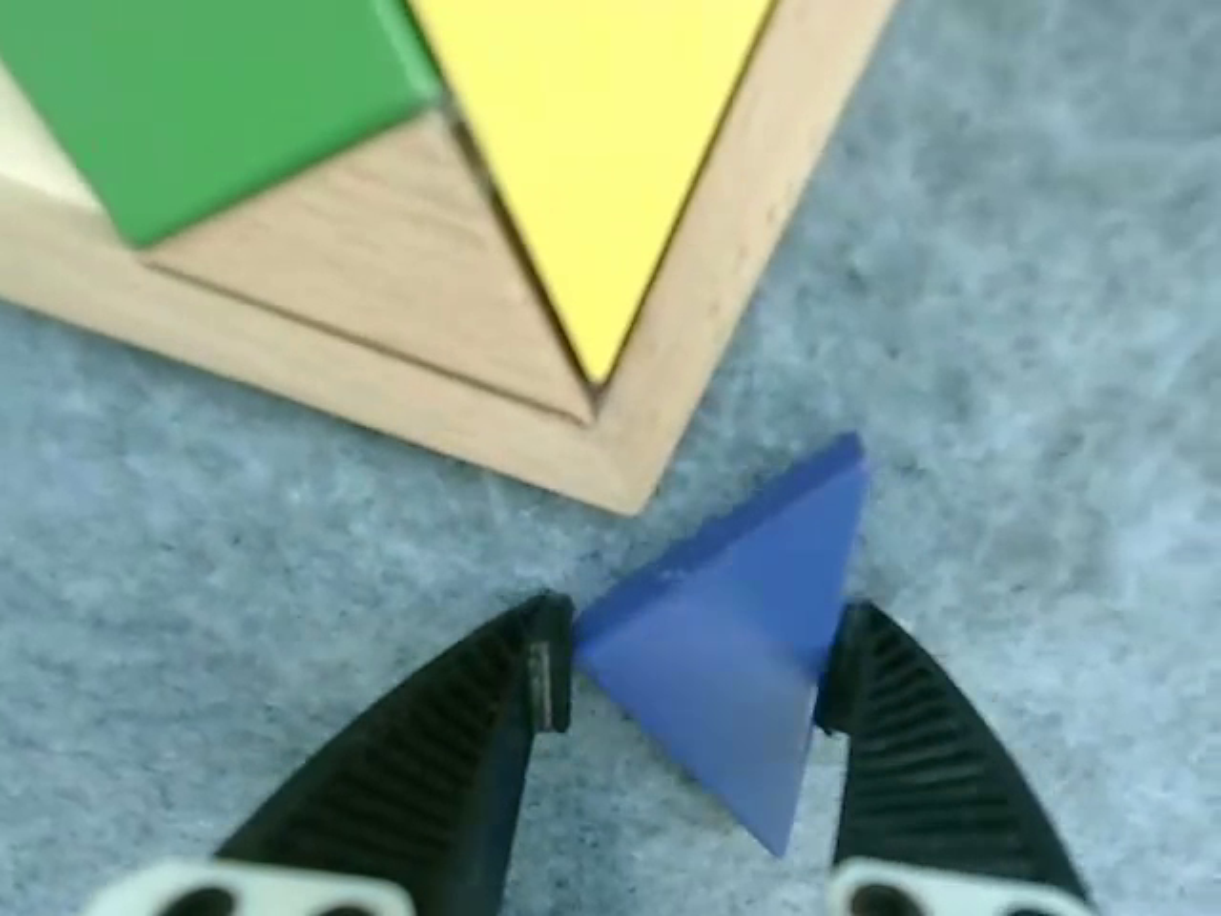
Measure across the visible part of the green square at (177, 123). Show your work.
Physical size ~ 3.3 cm
Endpoints: (46, 123), (397, 123)
Apparent size = 397 - 46 = 351 px
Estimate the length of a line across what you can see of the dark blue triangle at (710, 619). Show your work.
Physical size ~ 3.0 cm
Endpoints: (605, 595), (831, 648)
Apparent size = sqrt((831 - 605)**2 + (648 - 595)**2) = 232 px
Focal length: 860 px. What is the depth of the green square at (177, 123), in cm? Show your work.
Depth = focal length * physical size / apparent size = 860 * 3.3 / 351 = 8.1 cm
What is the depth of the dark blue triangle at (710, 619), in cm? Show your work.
Depth = focal length * physical size / apparent size = 860 * 3.0 / 232 = 11.1 cm
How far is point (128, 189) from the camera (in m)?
0.083
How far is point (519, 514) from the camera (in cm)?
11.2
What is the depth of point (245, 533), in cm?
11.3
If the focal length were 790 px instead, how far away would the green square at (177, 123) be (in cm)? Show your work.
Depth = focal length * physical size / apparent size = 790 * 3.3 / 351 = 7.4 cm
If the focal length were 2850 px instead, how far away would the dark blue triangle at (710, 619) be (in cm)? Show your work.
Depth = focal length * physical size / apparent size = 2850 * 3.0 / 232 = 36.9 cm
